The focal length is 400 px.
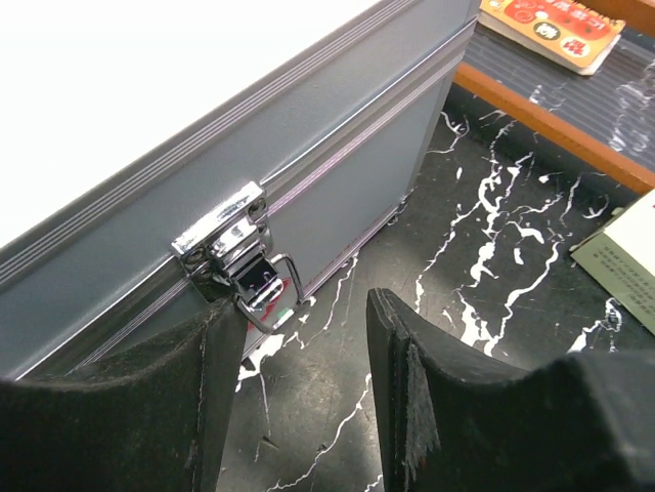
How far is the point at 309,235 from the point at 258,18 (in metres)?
0.09

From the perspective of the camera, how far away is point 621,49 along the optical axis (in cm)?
33.9

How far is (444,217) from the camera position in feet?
0.85

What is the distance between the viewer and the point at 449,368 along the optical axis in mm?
72

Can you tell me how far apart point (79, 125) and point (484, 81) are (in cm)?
27.9

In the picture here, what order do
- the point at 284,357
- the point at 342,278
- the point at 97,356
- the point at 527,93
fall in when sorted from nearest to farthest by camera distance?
1. the point at 97,356
2. the point at 284,357
3. the point at 342,278
4. the point at 527,93

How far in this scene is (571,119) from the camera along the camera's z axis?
293 mm

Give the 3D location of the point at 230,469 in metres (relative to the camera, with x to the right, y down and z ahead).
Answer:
(-0.047, 0.105, 0.191)

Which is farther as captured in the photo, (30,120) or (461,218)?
(461,218)

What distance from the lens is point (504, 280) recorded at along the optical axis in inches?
9.47

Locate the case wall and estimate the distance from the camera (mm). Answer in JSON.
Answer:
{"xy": [338, 154], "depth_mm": 134}

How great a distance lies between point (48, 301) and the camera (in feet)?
0.27

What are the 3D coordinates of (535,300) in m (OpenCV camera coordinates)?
(0.122, 0.030, 0.235)

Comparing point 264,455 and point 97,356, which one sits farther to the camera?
point 264,455

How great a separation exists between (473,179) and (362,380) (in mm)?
155

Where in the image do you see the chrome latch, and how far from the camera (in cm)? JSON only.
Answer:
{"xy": [235, 256], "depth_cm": 11.0}

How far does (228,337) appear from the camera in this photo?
115mm

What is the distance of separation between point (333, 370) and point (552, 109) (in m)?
0.25

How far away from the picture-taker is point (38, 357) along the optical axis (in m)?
0.09
